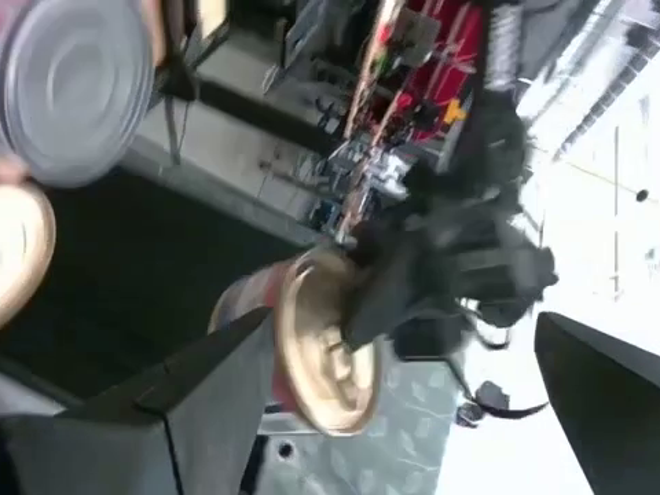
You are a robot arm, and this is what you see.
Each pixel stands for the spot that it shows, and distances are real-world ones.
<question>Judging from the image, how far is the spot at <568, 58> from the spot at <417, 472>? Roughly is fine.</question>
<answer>around 424 centimeters</answer>
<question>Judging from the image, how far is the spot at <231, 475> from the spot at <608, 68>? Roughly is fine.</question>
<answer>around 471 centimeters</answer>
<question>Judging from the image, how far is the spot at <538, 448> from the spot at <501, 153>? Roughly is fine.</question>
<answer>around 336 centimeters</answer>
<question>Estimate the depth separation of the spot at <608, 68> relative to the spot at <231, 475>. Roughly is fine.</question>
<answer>around 365 centimeters</answer>
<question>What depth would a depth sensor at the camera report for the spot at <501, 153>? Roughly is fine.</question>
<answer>around 34 centimeters</answer>
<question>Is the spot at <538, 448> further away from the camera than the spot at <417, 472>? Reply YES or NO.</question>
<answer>YES</answer>
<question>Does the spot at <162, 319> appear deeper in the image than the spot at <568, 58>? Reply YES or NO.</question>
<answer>NO</answer>
